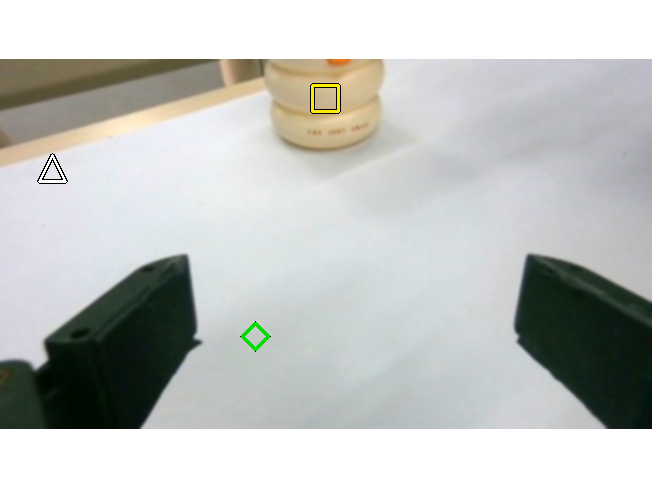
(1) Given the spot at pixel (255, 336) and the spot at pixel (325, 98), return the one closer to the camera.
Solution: spot at pixel (255, 336)
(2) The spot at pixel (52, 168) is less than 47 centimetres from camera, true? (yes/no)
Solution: Yes.
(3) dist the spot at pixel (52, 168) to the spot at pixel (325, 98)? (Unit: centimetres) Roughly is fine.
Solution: 25
